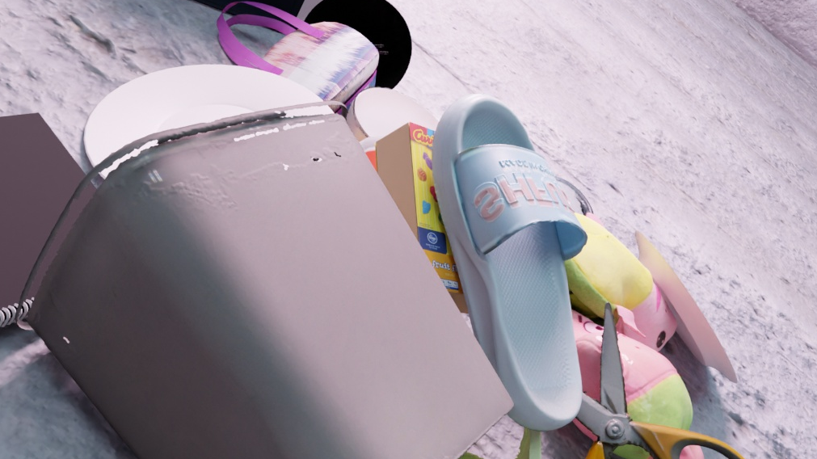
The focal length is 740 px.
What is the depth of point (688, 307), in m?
0.793
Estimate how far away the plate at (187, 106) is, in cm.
63.3
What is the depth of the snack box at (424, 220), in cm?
56.2
